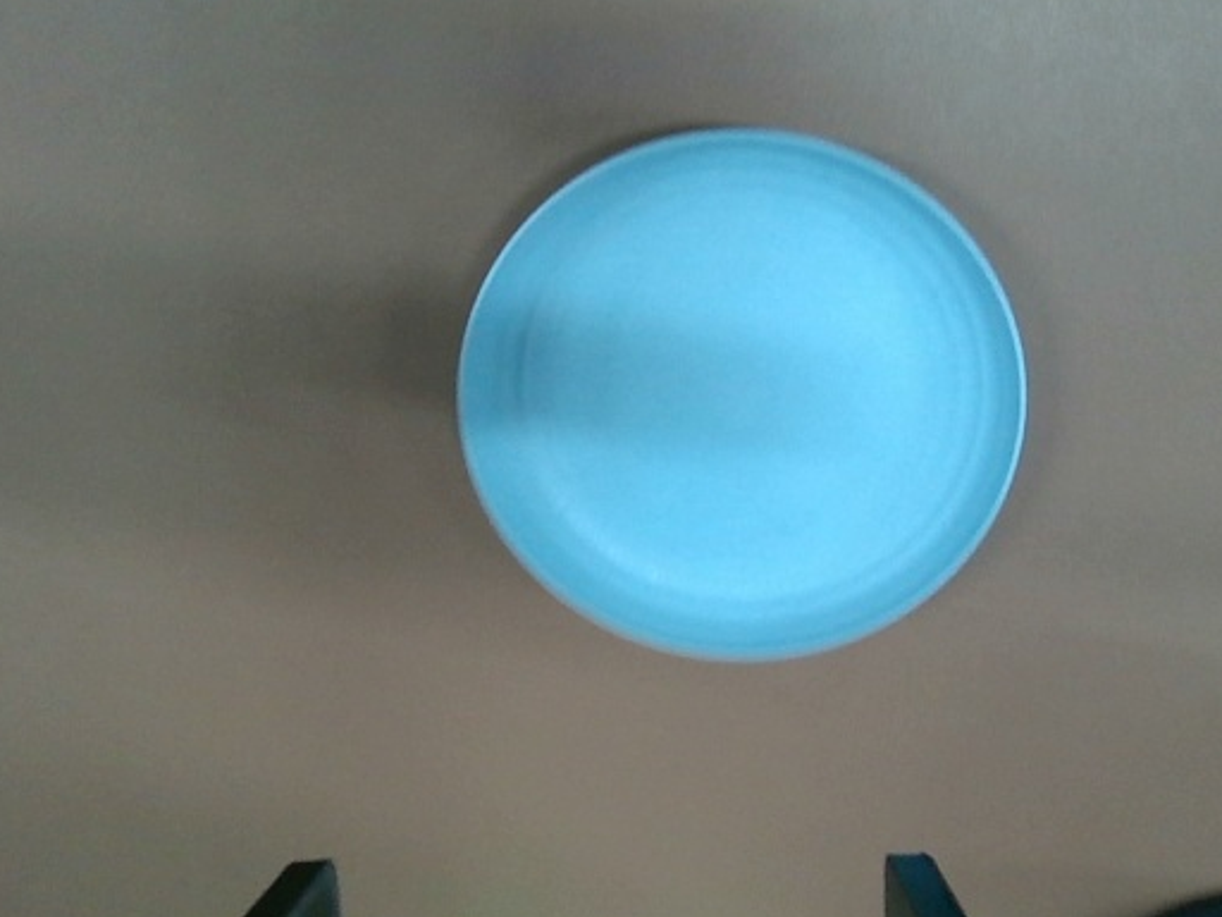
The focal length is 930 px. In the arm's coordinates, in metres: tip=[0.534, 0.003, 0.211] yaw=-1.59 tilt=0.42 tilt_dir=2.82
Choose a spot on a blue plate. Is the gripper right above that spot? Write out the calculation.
Blue plate: at (743, 373)
Going straight down, the gripper lands at: (715, 412)
Offset right in the image ≈ 0.010 m
Offset up in the image ≈ 0.015 m
Image right, in the arm's axes = (cos(yaw), sin(yaw)) = (cos(-1.59), sin(-1.59)) = (-0.019, -1.000)
Image up, in the arm's axes = (-sin(yaw), cos(yaw)) = (1.000, -0.019)
Move = offset right * image right + offset up * image up = 0.010 * (-0.019, -1.000) + 0.015 * (1.000, -0.019) = (0.015, -0.010) m
Goal = tip + move = (0.534, 0.003) + (0.015, -0.010) = (0.549, -0.007) m
Distance to move = sqrt(0.015^2 + (-0.010)^2) = 0.018 m
Lined up (within 0.02 m)? 0.018 < 0.02, so yes
